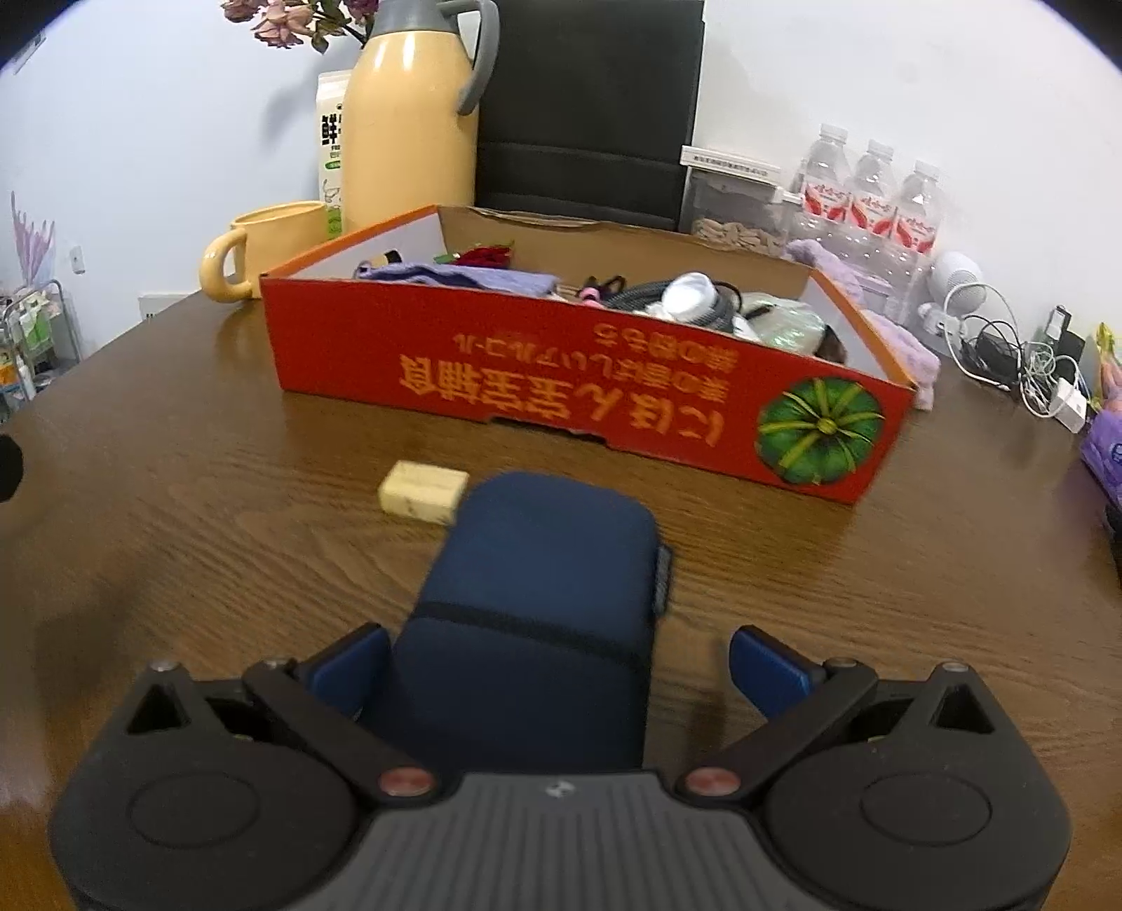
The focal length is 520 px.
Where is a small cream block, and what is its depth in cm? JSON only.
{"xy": [423, 491], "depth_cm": 19.8}
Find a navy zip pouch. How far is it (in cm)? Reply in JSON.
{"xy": [541, 603], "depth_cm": 13.1}
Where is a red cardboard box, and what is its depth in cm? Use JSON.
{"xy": [583, 393], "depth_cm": 23.1}
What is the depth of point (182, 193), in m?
0.72
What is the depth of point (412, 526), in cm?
20.0
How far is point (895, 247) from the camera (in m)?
0.48
